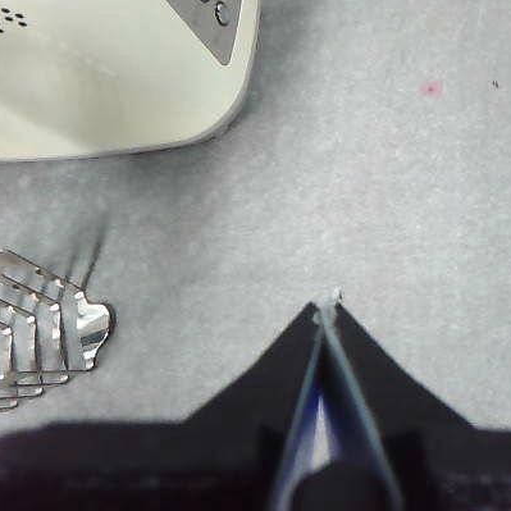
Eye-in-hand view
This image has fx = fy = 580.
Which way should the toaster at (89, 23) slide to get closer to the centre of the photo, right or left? right
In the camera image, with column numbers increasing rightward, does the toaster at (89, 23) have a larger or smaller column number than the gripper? smaller
